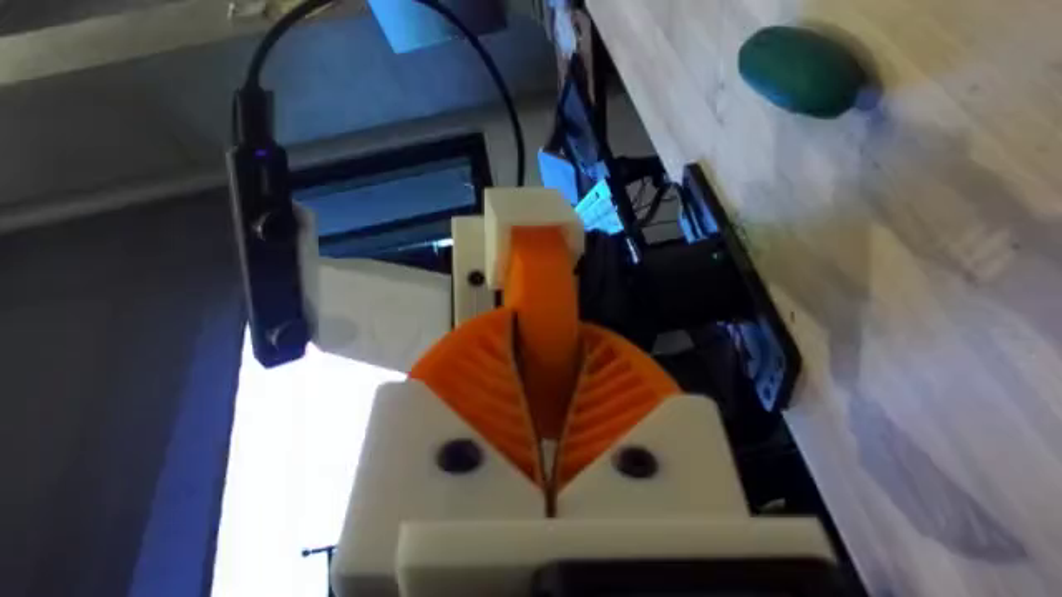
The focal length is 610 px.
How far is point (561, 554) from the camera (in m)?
0.10
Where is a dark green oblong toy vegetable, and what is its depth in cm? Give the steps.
Pixel: (798, 67)
Edges: (783, 106), (819, 33)
Size in the image = √((819 - 783)² + (106 - 33)²) = 81 px
Real size ≈ 3.4 cm
Depth = focal length · real size / size in the image = 610 · 3.4 / 81 = 25.6 cm
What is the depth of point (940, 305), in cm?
24.2
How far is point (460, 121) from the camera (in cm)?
388.2
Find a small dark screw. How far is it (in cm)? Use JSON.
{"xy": [458, 458], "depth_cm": 13.0}
